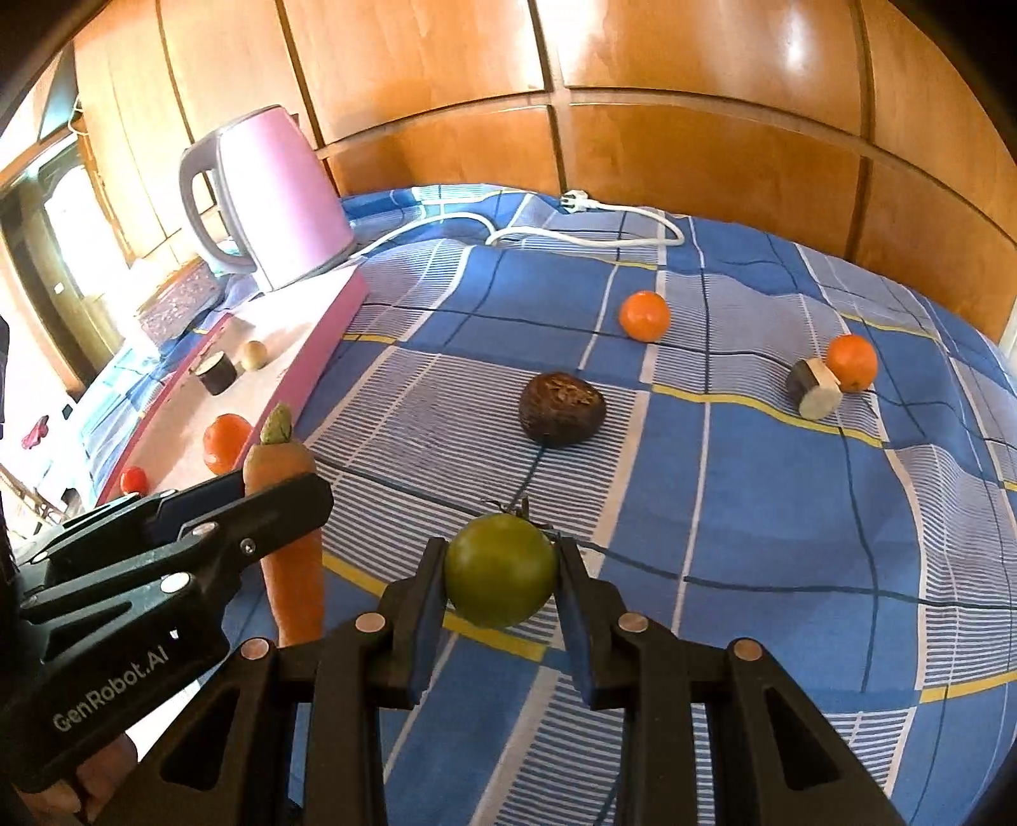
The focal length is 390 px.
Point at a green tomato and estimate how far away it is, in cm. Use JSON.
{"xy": [499, 563], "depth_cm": 9.7}
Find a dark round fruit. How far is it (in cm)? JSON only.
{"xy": [563, 408], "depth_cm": 18.0}
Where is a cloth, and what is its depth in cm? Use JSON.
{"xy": [792, 557], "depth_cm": 12.7}
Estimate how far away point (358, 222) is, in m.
0.506
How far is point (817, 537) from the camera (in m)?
0.129
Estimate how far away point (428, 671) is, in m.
0.076
